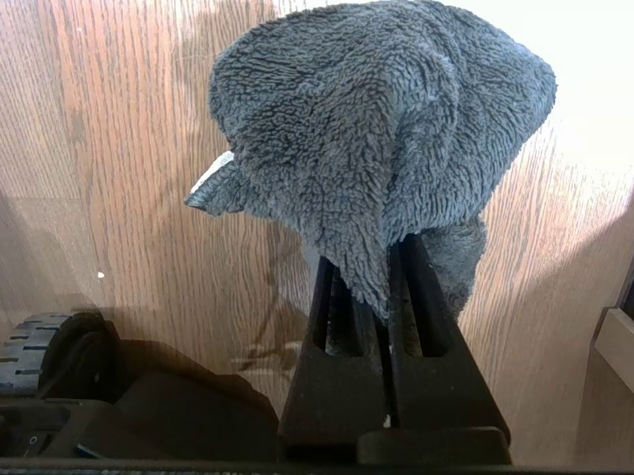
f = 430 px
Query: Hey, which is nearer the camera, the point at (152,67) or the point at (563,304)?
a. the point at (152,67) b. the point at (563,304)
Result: a
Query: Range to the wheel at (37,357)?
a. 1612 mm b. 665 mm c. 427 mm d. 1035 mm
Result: c
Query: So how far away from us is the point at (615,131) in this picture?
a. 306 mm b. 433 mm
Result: b
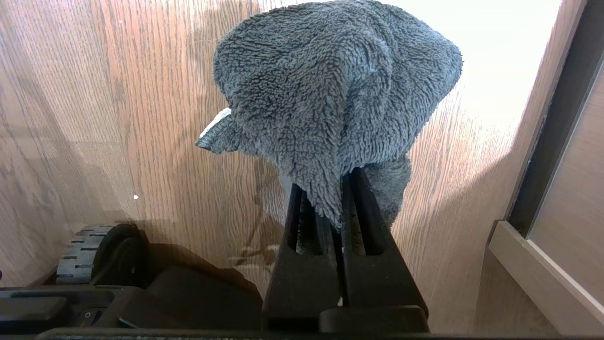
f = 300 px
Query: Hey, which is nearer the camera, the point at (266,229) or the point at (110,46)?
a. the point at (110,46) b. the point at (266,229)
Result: a
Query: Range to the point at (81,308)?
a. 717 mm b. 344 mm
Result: b
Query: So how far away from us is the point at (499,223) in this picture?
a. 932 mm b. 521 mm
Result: b
